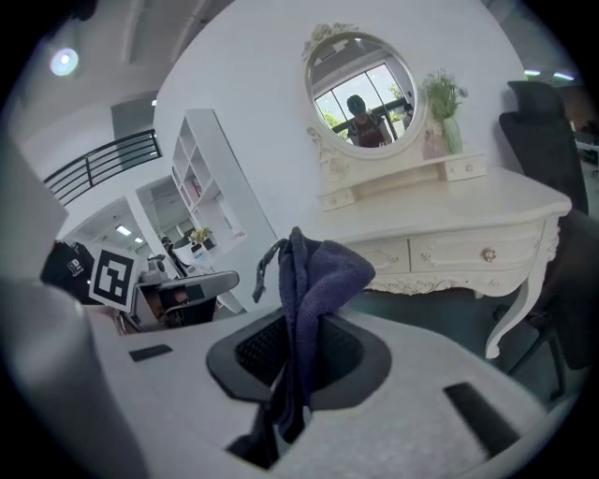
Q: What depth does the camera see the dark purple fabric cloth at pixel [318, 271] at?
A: 0.095 meters
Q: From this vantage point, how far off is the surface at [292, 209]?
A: 0.985 meters
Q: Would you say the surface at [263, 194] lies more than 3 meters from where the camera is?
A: no
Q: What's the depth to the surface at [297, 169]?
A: 0.800 meters
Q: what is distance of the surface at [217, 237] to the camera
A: 1.497 meters
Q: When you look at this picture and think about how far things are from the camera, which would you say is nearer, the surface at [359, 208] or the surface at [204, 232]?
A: the surface at [359, 208]
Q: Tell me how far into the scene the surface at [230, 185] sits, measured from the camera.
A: 0.976 meters
